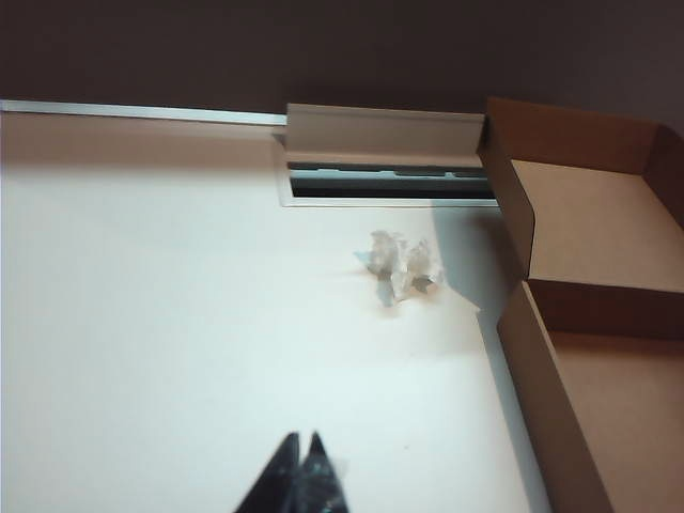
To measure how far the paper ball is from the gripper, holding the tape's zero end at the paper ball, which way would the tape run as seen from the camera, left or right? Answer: left
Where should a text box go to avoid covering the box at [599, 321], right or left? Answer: left
